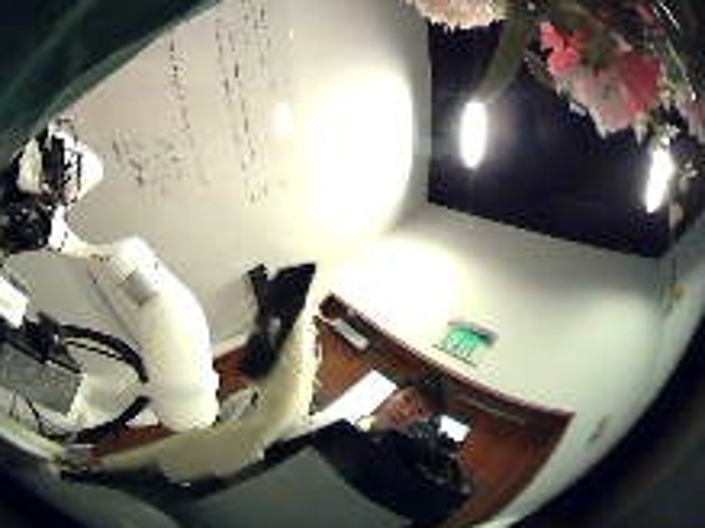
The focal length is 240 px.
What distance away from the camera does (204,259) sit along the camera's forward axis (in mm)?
1134

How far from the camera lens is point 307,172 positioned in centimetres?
127.6

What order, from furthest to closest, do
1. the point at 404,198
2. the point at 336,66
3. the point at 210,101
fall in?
the point at 404,198, the point at 336,66, the point at 210,101

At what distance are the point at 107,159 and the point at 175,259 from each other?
1.853 ft

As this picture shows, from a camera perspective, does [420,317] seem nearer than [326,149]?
No

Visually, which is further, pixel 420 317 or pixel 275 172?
pixel 420 317

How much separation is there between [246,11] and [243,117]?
1.669 ft

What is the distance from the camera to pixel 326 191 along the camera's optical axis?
1450 millimetres

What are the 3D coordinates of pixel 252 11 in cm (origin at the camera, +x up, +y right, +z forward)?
(103.5, -40.3, 58.1)

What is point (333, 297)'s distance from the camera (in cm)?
176.7

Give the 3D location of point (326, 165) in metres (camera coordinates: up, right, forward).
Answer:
(0.555, -0.141, 1.348)

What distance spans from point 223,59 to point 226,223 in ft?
2.58

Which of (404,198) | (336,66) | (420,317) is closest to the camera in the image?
(336,66)

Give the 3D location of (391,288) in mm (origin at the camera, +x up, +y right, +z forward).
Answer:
(-173, 263, 1826)

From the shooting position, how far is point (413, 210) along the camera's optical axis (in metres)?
2.37

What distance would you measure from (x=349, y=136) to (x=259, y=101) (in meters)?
0.64

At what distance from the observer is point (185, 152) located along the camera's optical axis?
2.574ft

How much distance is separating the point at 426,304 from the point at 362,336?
0.45m

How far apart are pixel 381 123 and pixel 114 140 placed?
5.167 ft

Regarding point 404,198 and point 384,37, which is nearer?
point 384,37

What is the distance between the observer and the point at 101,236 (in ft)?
2.42

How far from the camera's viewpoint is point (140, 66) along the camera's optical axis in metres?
0.46

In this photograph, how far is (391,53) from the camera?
125.9 cm
